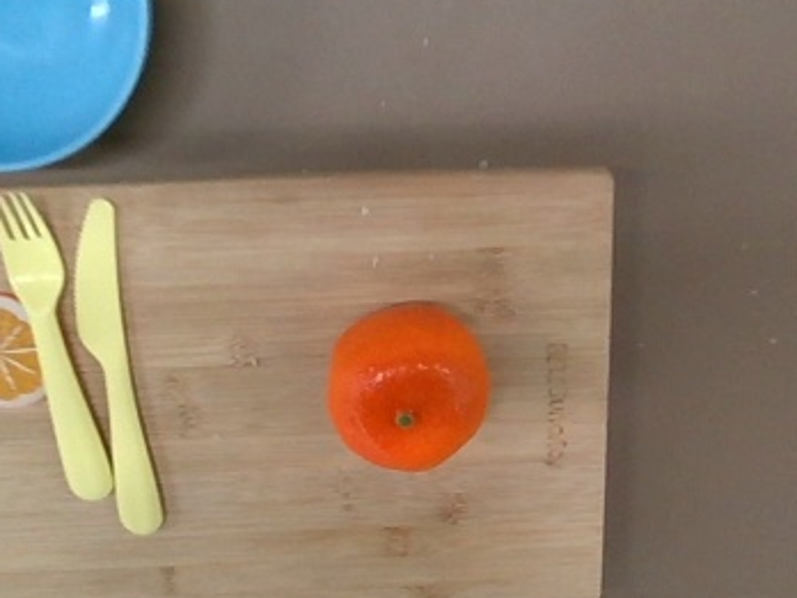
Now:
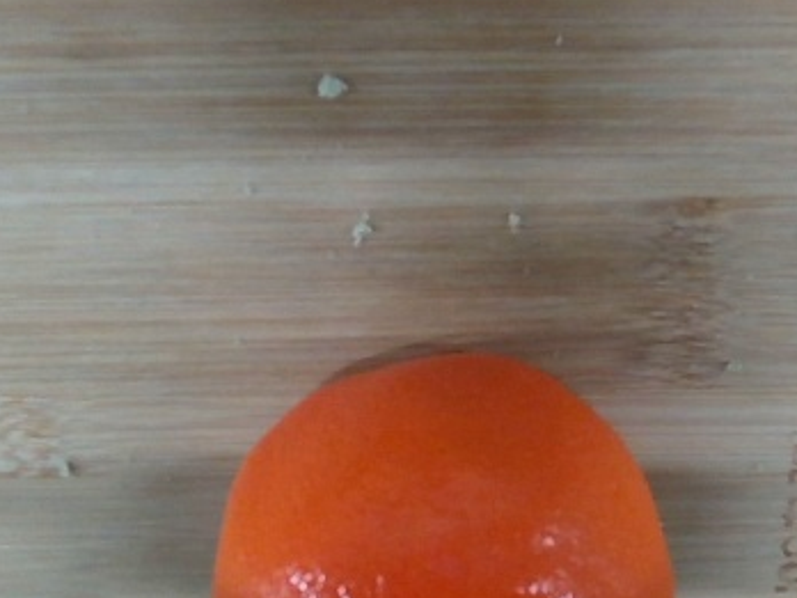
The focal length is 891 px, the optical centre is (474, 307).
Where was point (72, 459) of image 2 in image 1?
[257, 357]
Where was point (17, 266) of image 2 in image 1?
[246, 277]
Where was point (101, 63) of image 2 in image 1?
[285, 203]
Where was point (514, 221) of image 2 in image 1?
[431, 256]
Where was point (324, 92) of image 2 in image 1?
[363, 212]
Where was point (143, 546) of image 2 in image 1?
[283, 398]
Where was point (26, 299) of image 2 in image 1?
[248, 290]
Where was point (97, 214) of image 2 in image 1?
[279, 257]
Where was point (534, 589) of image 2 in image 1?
[435, 366]
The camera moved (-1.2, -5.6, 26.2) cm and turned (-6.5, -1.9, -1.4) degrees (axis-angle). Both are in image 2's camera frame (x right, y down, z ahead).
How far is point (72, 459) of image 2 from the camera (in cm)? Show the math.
Same point in image 1: (257, 357)
Lens distortion: small
Without the rotation = (257, 357) rotated by (6.5, 1.9, 1.4) degrees = (288, 251)
Parallax in x = 288 − 72 = 216 px
Pixels from centre = 288 − 474 = -186 px
Depth = (focal length × move right − pixels from centre × move ahead) / parallax = (891 × (-1.2) − (-186) × 26.2) / 216 = (-1069.2 − (-4873.2)) / 216 = 3804 / 216 = 17.6 cm
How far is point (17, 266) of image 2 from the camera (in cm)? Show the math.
Same point in image 1: (246, 277)
Lens distortion: small
Without the rotation = (246, 277) rotated by (6.5, 1.9, 1.4) degrees = (277, 170)
Parallax in x = 277 − 17 = 260 px
Pixels from centre = 277 − 474 = -197 px
Depth = (focal length × move right − pixels from centre × move ahead) / parallax = (891 × (-1.2) − (-197) × 26.2) / 260 = (-1069.2 − (-5161.4)) / 260 = 4092.2 / 260 = 15.7 cm
